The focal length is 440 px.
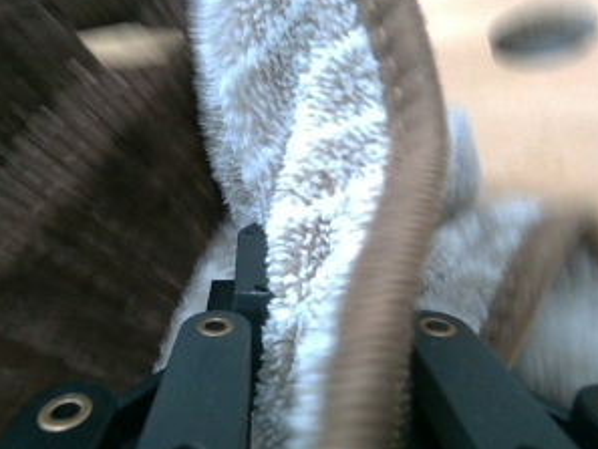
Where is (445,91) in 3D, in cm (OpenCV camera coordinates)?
(8.1, -7.4, 25.1)

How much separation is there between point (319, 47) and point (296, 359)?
2.38 inches

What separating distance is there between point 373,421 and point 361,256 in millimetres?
26

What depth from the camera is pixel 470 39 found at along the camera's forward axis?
0.274 metres

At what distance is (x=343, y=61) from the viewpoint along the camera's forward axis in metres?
0.086

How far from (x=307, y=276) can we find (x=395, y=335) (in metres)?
0.021

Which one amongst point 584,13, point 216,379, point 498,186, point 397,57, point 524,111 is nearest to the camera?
point 216,379

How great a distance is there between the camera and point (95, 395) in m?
0.059

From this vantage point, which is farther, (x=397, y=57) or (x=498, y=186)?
(x=498, y=186)

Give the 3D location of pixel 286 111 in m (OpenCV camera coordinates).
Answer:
(-0.003, -0.026, 0.101)

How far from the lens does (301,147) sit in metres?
0.092

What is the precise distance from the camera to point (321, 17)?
0.087 meters

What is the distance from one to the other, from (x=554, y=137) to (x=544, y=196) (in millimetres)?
35

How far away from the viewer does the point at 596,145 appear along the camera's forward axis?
0.642 feet

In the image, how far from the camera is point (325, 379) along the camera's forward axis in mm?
67

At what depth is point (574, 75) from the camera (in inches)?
8.93

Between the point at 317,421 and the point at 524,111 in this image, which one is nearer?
the point at 317,421

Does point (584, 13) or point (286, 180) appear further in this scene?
point (584, 13)

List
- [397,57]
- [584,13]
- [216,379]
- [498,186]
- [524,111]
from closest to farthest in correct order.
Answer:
1. [216,379]
2. [397,57]
3. [498,186]
4. [524,111]
5. [584,13]

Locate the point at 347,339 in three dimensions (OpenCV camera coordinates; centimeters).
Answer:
(0.7, 1.8, 6.8)

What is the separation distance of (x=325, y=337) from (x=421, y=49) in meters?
0.054

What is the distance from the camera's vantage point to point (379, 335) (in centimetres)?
6.7

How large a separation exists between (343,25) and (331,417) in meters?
0.070
